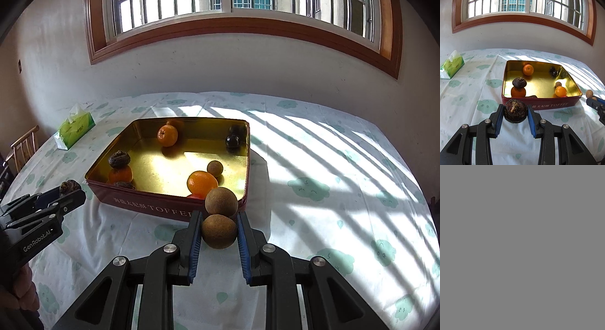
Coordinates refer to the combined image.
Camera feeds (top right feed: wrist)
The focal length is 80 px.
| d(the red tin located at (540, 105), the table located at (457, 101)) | 239 mm. |
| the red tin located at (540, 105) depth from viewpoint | 176 mm. |
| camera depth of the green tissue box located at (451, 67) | 263 mm. |
